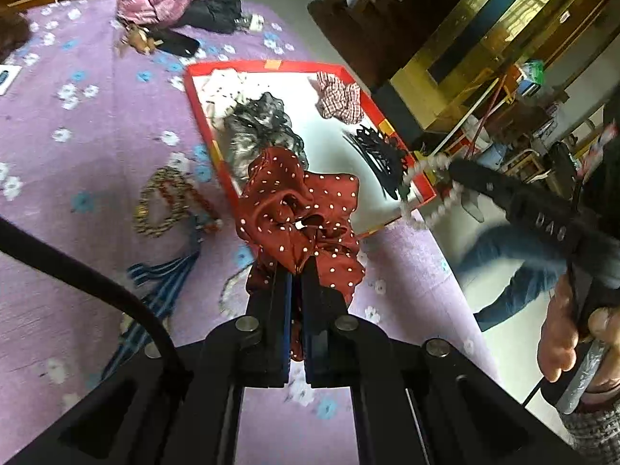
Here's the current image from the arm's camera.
If a background remover erased everything farther away than the nearer of the dark red polka-dot scrunchie located at (299, 209) and the grey scrunchie located at (261, 128), would the dark red polka-dot scrunchie located at (299, 209) survive?
1) no 2) yes

2

With focus locked on the plaid scrunchie located at (340, 99), does the grey scrunchie located at (261, 128) sit behind the focus or in front of the focus?
1) in front of the focus 2) behind the focus

1

If y counts upward from the bottom of the image, does max(y of the dark red polka-dot scrunchie located at (299, 209), y of the plaid scrunchie located at (340, 99)) equal the y of the dark red polka-dot scrunchie located at (299, 209)?
1) no 2) yes

1

